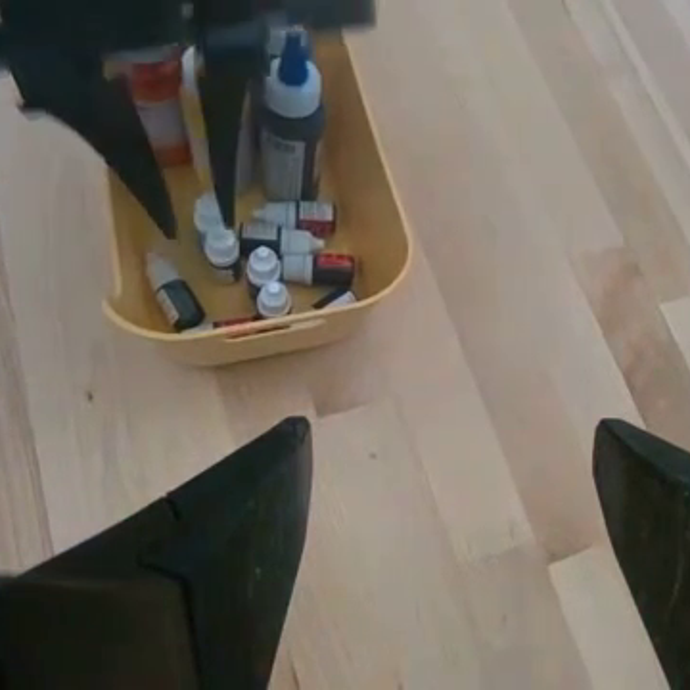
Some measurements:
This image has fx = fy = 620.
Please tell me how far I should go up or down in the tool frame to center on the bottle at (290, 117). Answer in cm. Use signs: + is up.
5.3

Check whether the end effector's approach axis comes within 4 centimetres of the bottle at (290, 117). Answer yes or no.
no

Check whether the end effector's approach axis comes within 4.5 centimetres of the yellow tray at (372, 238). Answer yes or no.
yes

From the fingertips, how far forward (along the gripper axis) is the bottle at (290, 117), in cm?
23.6

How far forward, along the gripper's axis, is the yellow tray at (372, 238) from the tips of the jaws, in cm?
24.9

